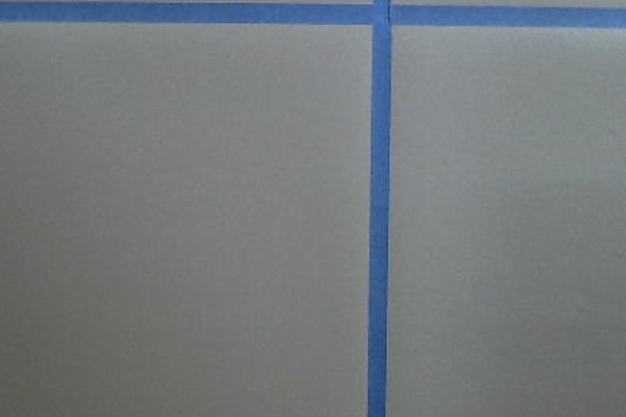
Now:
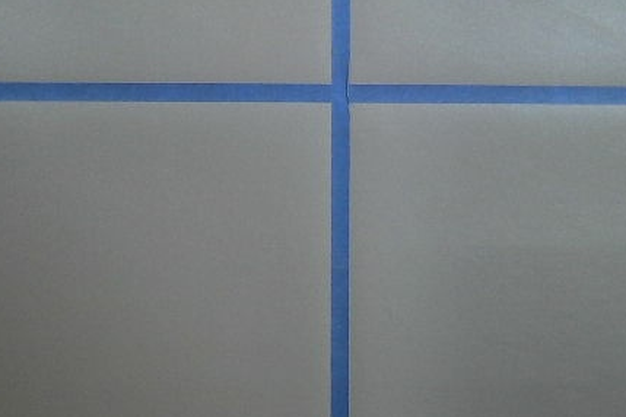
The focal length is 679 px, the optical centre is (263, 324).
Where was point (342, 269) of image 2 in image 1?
[381, 204]
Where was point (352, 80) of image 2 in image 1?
[395, 0]
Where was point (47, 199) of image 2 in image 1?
[69, 129]
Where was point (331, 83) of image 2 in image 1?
[373, 3]
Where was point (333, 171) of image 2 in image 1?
[373, 99]
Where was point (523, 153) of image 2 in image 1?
[574, 81]
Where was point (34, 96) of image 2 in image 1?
[53, 17]
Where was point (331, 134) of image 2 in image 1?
[372, 60]
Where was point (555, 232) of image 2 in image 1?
[606, 166]
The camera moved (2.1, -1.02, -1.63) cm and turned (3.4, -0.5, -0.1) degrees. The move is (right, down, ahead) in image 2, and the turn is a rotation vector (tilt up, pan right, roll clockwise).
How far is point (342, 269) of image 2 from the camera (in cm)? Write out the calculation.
Match in image 1: (381, 204)
Lens distortion: small
Without the rotation = (381, 204) rotated by (-3.4, 0.5, 0.1) degrees = (386, 245)
Shift in x = 386 − 342 = 44 px
Pixels from centre = 386 − 263 = 123 px
Depth = (focal length × move right − pixels from centre × move ahead) / shift = (679 × 2.1 − 123 × (-1.63)) / 44 = (1425.9 − (-200.49)) / 44 = 1626.39 / 44 = 37.0 cm
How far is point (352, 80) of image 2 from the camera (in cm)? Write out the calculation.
Match in image 1: (395, 0)
Lens distortion: small
Without the rotation = (395, 0) rotated by (-3.4, 0.5, 0.1) degrees = (398, 48)
Shift in x = 398 − 352 = 46 px
Pixels from centre = 398 − 263 = 135 px
Depth = (focal length × move right − pixels from centre × move ahead) / shift = (679 × 2.1 − 135 × (-1.63)) / 46 = (1425.9 − (-220.05)) / 46 = 1645.95 / 46 = 35.8 cm
